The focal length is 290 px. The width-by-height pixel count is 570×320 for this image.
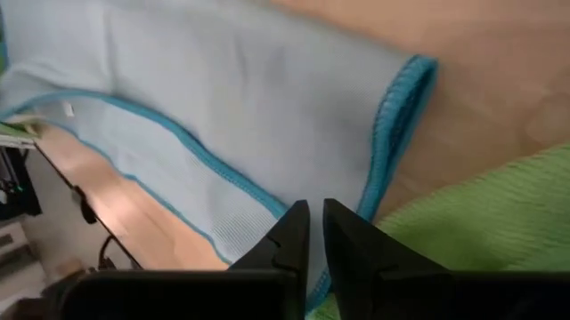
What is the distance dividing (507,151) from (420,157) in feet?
0.08

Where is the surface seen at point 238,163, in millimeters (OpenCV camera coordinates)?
(-27, 0, 162)

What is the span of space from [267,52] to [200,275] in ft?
0.35

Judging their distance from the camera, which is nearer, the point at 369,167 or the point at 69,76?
the point at 369,167

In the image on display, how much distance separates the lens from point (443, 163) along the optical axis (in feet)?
0.32

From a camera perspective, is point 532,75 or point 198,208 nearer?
point 532,75

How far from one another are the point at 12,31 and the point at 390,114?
39.9 centimetres

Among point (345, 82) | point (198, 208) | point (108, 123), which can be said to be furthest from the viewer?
point (108, 123)

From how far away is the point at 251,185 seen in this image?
0.522 feet

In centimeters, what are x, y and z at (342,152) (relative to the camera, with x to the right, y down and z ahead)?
(2.3, -0.4, 11.7)

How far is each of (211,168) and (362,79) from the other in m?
0.11

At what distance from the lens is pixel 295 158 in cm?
13.4

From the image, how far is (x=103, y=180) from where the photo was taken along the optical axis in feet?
1.04

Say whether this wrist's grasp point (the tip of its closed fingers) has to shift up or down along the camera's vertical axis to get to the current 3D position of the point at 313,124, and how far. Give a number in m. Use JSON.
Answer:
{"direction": "up", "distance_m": 0.035}

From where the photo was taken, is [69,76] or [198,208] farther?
[69,76]

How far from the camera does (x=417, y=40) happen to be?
8.8 cm

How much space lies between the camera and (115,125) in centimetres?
24.4

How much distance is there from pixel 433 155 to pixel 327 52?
5.2 centimetres

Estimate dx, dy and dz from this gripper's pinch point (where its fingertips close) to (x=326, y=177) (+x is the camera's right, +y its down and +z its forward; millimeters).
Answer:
(7, -12, 18)

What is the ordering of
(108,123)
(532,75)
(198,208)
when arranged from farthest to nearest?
(108,123)
(198,208)
(532,75)

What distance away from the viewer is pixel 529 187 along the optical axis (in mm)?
79

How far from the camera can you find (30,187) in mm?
609

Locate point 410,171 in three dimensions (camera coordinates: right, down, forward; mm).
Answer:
(44, 3, 104)

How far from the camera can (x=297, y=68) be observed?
0.12 meters

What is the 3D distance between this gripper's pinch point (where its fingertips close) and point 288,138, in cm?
3.9

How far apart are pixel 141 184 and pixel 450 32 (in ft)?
0.81

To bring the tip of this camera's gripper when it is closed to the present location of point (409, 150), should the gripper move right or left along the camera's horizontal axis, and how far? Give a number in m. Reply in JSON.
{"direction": "right", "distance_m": 0.033}
